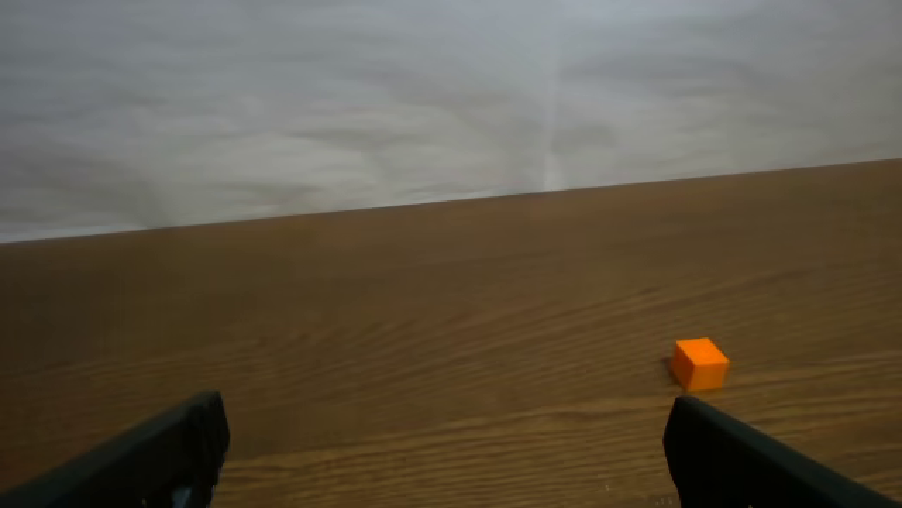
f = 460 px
<question>Report the distance the orange cube @ (701, 361) lies ahead of the fingertips along the gripper's heading. Answer in millimeters. Use a full sentence.</question>
<answer>Counting only the direction the gripper points, the orange cube @ (701, 361) is ahead of the jaw tips by 193 millimeters.</answer>
<question>side-to-side offset of the orange cube @ (701, 361) from fingertips
Answer in millimeters. Use a full sentence.</question>
<answer>Relative to the jaws, the side-to-side position of the orange cube @ (701, 361) is 171 millimeters right.</answer>
